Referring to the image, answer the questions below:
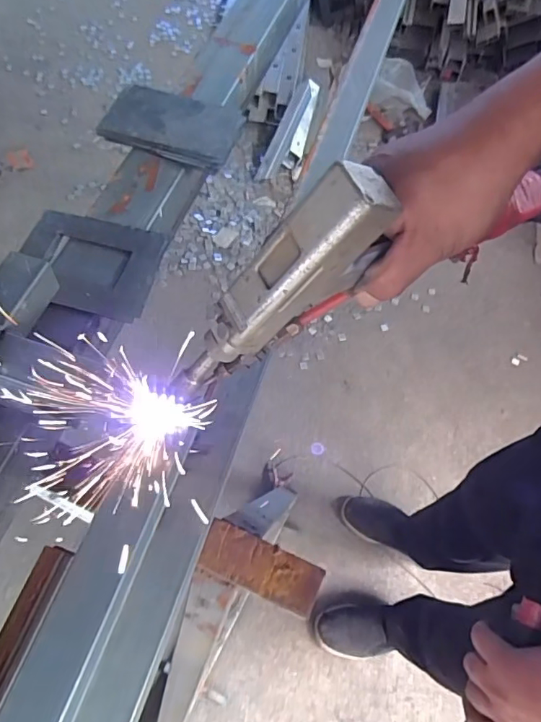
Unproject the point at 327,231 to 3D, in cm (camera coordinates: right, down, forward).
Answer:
(2.9, -6.6, 25.4)

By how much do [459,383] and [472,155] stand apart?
1.26 meters

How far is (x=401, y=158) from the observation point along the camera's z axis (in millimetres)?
276

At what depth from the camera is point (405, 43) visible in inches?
77.84

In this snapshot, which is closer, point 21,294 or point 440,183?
point 440,183

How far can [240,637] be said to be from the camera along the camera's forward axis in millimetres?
1090

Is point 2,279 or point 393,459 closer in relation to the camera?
point 2,279

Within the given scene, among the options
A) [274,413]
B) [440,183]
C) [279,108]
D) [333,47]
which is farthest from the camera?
[333,47]

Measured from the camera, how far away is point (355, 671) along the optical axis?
109.0 cm

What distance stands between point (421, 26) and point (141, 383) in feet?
7.14

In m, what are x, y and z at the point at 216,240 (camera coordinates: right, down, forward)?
(-0.172, -0.386, 1.601)

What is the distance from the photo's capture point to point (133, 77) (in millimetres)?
1929

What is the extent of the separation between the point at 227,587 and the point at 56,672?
0.725ft

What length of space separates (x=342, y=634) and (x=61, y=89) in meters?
2.02

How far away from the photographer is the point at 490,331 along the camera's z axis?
59.62 inches

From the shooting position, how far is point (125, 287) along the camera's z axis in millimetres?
558

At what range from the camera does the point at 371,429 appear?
1.35 metres

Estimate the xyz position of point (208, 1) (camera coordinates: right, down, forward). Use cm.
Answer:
(-27.0, -155.2, 216.4)

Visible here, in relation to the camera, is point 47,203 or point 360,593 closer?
point 360,593

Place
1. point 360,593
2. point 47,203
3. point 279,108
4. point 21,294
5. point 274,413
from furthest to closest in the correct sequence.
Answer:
point 279,108
point 47,203
point 274,413
point 360,593
point 21,294

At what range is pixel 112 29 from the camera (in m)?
2.00

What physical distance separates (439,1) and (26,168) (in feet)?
5.50

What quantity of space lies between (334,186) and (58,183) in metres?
1.66
